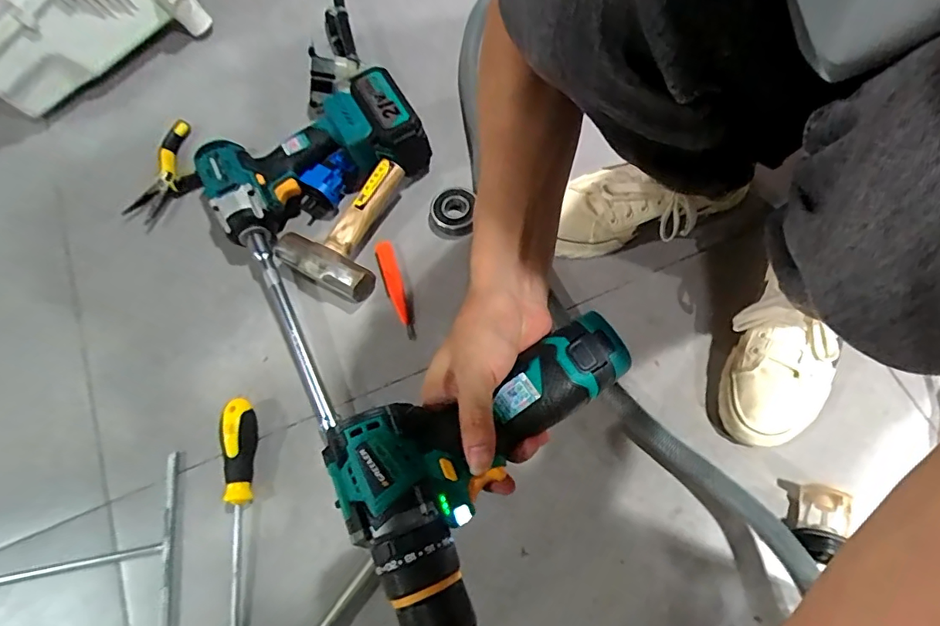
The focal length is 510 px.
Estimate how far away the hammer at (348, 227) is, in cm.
60.3
